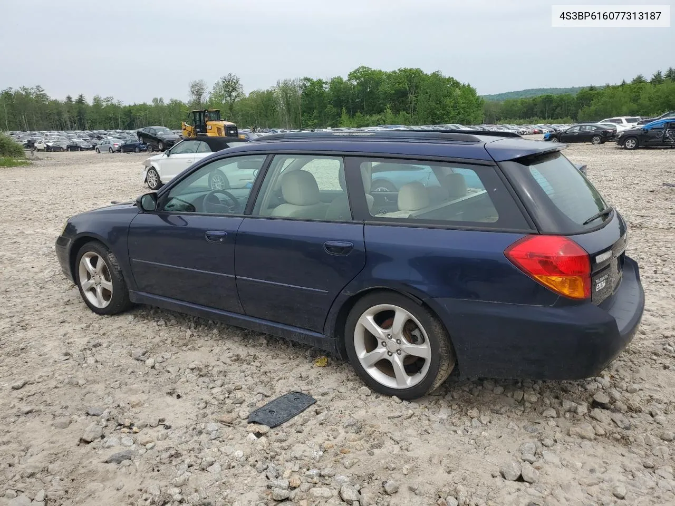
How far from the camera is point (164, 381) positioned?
3.87 meters

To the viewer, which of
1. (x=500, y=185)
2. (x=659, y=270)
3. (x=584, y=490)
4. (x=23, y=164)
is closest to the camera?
(x=584, y=490)

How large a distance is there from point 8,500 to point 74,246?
2922 millimetres

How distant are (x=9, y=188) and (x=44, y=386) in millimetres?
16385

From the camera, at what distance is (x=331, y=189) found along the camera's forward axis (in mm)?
3787

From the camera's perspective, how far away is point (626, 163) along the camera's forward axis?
1947 centimetres

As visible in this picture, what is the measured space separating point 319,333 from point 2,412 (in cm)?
211

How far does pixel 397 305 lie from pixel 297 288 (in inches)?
30.8

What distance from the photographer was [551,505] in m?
2.52

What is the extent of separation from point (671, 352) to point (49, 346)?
490 centimetres

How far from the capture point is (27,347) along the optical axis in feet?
14.7

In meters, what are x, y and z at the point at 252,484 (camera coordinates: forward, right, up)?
(2.74, -0.43, -1.17)

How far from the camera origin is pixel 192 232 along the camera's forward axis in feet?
13.9

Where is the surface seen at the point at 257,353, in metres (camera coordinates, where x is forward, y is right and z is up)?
(4.27, -0.64, -0.80)

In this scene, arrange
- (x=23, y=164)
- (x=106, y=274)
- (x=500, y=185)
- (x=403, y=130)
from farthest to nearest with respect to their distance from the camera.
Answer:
1. (x=23, y=164)
2. (x=106, y=274)
3. (x=403, y=130)
4. (x=500, y=185)

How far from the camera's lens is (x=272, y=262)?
3.80 meters

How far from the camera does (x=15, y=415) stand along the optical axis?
11.3 ft

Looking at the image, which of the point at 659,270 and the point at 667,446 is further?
the point at 659,270

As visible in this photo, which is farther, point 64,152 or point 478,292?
point 64,152

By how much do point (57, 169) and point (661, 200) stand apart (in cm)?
2754

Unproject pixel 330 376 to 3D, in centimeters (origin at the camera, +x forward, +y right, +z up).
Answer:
(385, -5, -88)

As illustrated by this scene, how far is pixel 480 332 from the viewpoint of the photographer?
3.05 metres

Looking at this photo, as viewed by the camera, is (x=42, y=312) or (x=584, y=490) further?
(x=42, y=312)
